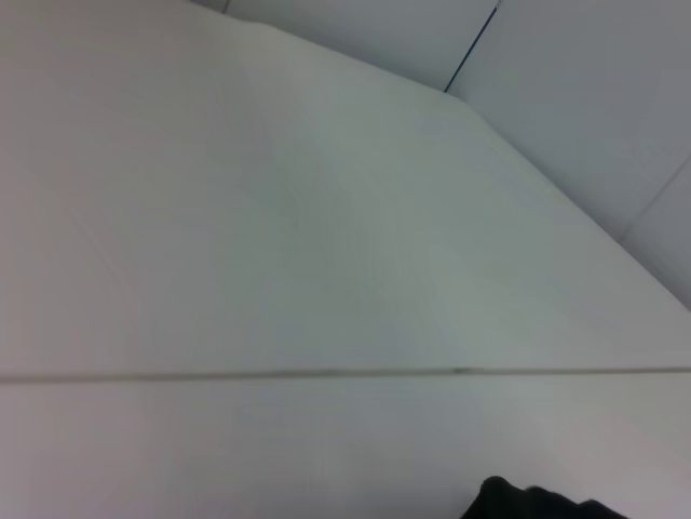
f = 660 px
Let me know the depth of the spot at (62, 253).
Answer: Around 0.336m
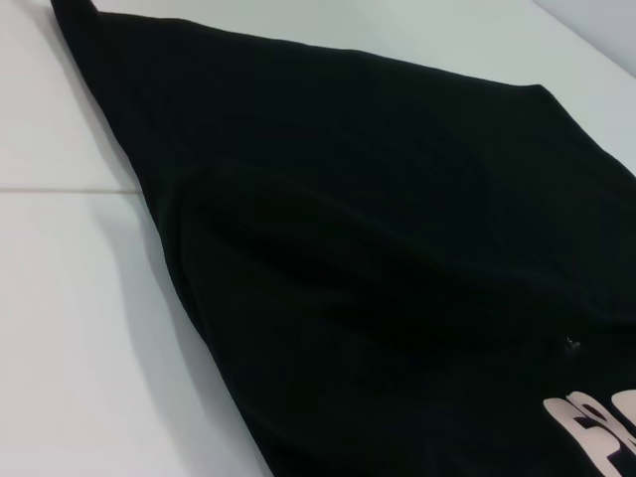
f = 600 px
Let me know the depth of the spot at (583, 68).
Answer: Around 0.828m
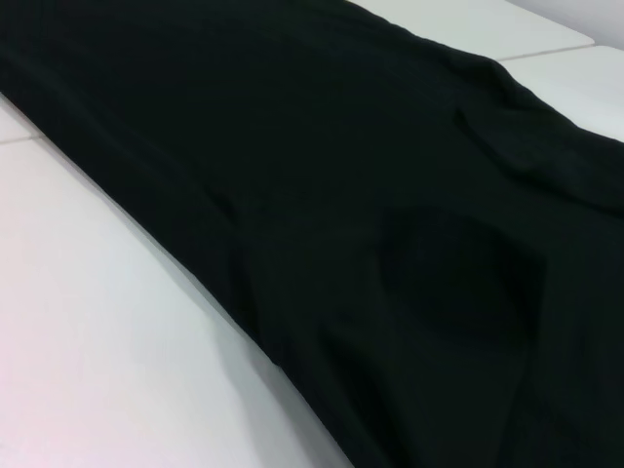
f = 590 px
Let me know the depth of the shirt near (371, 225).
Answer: Around 0.354m
